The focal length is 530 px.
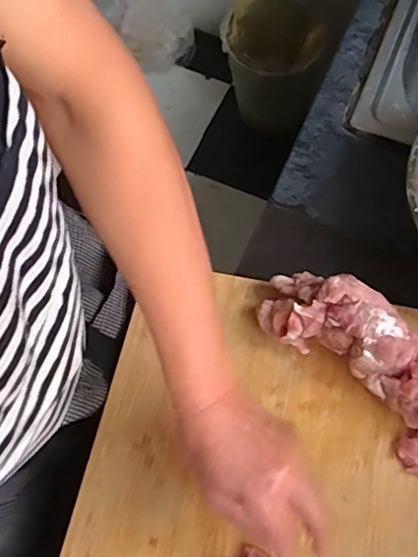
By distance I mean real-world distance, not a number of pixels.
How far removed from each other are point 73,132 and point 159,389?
0.279 m

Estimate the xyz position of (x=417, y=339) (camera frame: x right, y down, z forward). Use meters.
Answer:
(0.190, 0.055, 0.459)

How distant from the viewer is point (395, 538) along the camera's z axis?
44.7cm

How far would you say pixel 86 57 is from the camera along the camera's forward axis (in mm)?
282

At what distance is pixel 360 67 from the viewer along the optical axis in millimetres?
636

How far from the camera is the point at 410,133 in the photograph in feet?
1.935

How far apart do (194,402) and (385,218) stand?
0.319 meters

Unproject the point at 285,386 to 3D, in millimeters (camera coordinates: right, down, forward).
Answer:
(76, 101, 504)

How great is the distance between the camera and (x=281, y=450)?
387mm

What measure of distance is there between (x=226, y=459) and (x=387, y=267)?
280 millimetres

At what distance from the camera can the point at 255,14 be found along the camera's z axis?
1.262m

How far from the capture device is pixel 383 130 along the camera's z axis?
597 millimetres

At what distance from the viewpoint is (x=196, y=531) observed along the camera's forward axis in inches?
18.77

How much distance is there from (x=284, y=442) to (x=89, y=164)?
23.5cm

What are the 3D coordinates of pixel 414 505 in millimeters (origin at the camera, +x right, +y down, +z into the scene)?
(183, 200, 453)

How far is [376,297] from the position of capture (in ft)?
1.504
